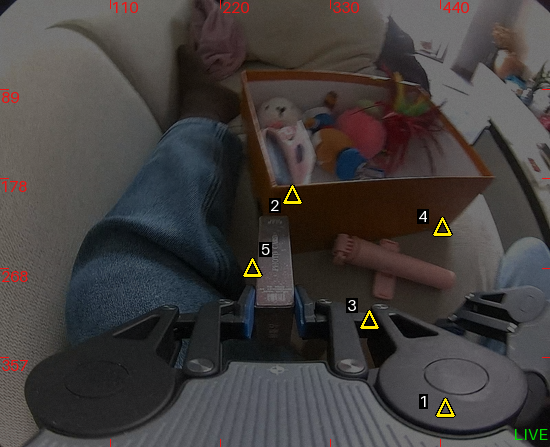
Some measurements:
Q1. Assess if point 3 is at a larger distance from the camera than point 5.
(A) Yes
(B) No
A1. B

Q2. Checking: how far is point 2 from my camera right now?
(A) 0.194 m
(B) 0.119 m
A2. A

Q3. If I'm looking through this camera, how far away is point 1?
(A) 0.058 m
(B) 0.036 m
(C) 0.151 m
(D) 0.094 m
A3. B

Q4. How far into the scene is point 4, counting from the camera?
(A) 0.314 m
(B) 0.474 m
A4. A

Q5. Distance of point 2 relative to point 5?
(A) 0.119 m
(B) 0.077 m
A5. A

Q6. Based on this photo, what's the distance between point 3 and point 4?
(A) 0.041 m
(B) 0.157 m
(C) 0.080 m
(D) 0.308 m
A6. D

